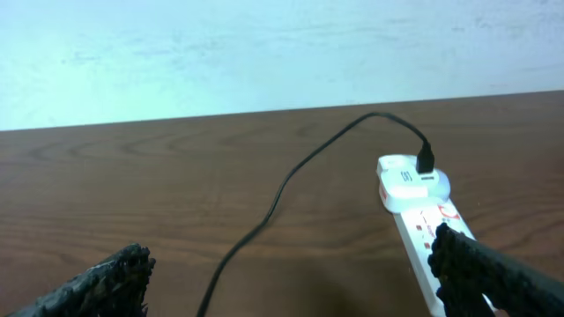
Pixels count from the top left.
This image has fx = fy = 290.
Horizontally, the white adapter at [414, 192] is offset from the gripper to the right.
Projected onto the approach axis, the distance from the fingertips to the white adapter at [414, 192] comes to 7.3 inches.
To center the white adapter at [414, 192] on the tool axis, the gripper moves 5.5 inches to the right and 3.4 inches down.
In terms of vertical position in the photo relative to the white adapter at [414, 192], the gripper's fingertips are further down.
